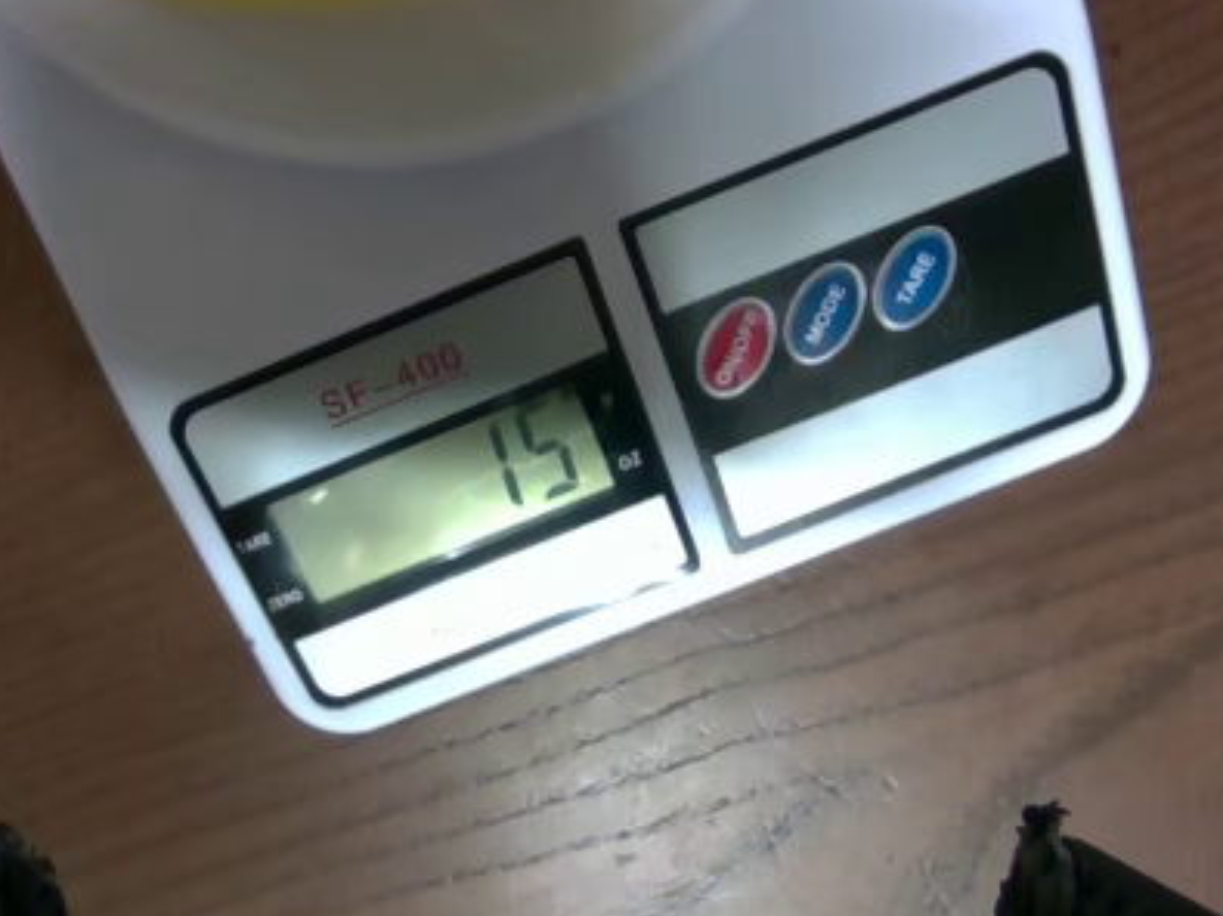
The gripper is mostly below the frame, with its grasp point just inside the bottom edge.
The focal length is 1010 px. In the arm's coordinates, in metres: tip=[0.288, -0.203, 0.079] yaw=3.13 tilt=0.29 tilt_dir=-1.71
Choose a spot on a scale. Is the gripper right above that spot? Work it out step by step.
Scale: at (543, 375)
Spot straight below the gripper: (512, 671)
Offset right in the picture ≈ 0.004 m
Offset up in the picture ≈ 0.048 m
Picture right, in the arm's axes = (cos(yaw), sin(yaw)) = (cos(3.13), sin(3.13)) = (-1.000, 0.012)
Picture up, in the arm's axes = (-sin(yaw), cos(yaw)) = (-0.012, -1.000)
Move = offset right × picture right + offset up × picture up = 0.004 × (-1.000, 0.012) + 0.048 × (-0.012, -1.000) = (-0.005, -0.048) m
Target = tip + move = (0.288, -0.203) + (-0.005, -0.048) = (0.283, -0.251) m
Distance to move = √((-0.005)² + (-0.048)²) = 0.048 m
Lined up (within 0.02 m)? 0.048 ≥ 0.02, so no
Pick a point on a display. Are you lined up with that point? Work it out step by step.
Display: at (515, 465)
Spot straight below the gripper: (512, 671)
Offset right in the picture ≈ 0.000 m
Offset up in the picture ≈ 0.034 m
Picture right, in the arm's axes = (cos(yaw), sin(yaw)) = (cos(3.13), sin(3.13)) = (-1.000, 0.012)
Picture up, in the arm's axes = (-sin(yaw), cos(yaw)) = (-0.012, -1.000)
Move = offset right × picture right + offset up × picture up = 0.000 × (-1.000, 0.012) + 0.034 × (-0.012, -1.000) = (0.000, -0.034) m
Target = tip + move = (0.288, -0.203) + (0.000, -0.034) = (0.288, -0.237) m
Distance to move = √(0.000² + (-0.034)²) = 0.034 m
Lined up (within 0.02 m)? 0.034 ≥ 0.02, so no
